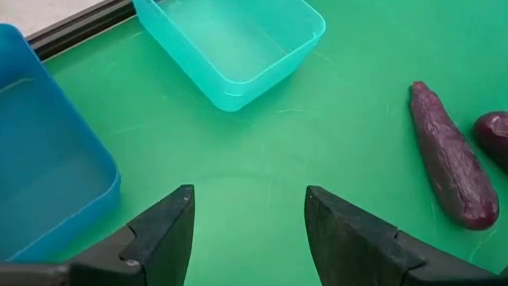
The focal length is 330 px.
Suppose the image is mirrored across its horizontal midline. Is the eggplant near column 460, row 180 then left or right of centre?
Right.
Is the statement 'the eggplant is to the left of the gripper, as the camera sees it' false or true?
False.
